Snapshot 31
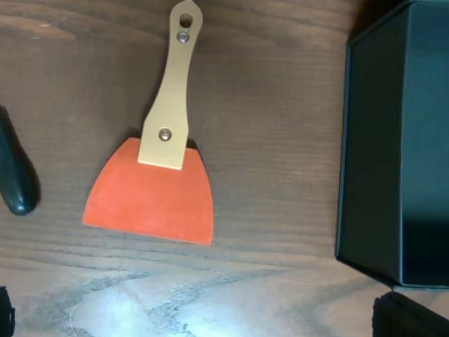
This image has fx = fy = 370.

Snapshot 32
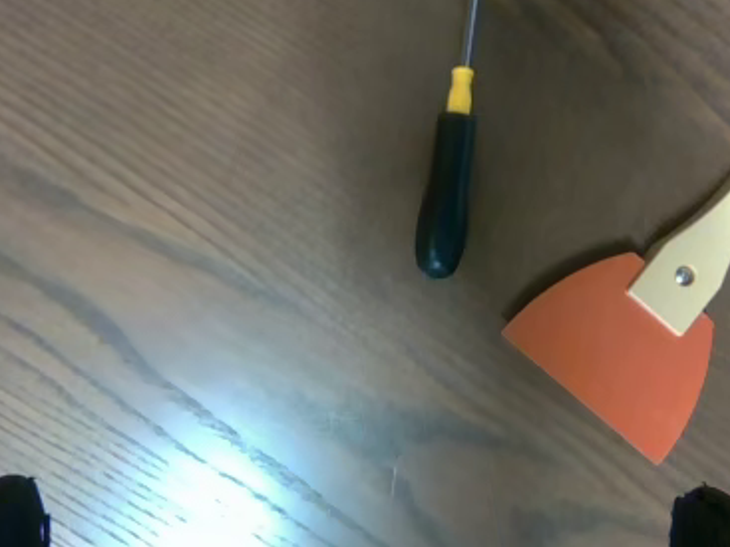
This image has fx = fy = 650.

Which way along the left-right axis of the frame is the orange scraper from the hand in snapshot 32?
right

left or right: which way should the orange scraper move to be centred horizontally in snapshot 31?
right

